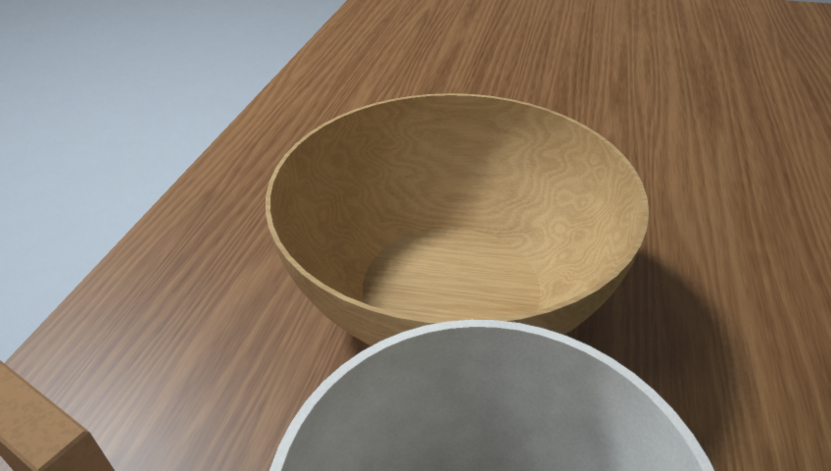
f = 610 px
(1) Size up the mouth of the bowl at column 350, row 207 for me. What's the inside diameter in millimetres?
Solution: 138 millimeters.
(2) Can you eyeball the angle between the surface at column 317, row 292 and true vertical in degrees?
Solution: 5°.
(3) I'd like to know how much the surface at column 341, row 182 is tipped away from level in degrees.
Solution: 62°.
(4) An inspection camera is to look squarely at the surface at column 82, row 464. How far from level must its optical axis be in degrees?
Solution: 0°.
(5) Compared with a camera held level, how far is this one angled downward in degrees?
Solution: 41°.
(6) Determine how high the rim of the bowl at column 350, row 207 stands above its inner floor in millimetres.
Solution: 55 millimeters.
